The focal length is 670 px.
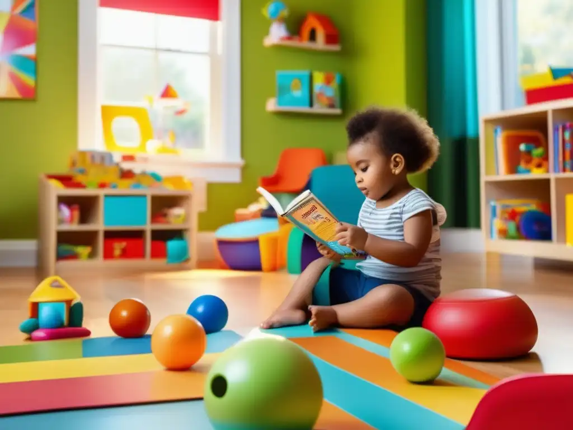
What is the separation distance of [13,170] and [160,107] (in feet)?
3.16

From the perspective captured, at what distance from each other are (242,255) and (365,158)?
190 centimetres

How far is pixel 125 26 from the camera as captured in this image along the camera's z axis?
419 cm

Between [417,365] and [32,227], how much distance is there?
10.9 feet

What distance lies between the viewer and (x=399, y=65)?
430 centimetres

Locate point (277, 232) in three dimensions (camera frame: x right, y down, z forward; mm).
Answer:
(-48, 92, 3480)

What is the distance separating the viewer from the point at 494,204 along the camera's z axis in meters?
3.70

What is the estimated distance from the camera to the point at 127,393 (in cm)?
114

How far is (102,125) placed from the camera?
4020mm

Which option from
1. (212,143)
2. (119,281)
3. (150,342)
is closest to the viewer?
(150,342)

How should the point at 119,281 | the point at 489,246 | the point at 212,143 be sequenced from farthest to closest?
1. the point at 212,143
2. the point at 489,246
3. the point at 119,281

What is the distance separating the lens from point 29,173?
3.96m

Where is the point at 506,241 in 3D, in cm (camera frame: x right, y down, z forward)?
(118, 14, 357)

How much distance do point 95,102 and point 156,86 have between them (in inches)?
16.0

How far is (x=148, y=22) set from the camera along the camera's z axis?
4227mm

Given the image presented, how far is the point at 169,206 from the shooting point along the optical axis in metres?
4.00

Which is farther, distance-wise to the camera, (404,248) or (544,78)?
(544,78)

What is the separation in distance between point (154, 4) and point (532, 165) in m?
2.47

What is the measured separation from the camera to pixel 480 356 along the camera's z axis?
1466mm

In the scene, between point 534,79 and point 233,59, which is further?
point 233,59

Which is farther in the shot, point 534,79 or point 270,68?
point 270,68

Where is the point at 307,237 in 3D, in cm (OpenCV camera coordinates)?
(8, 8, 243)

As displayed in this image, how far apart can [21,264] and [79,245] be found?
0.44 metres
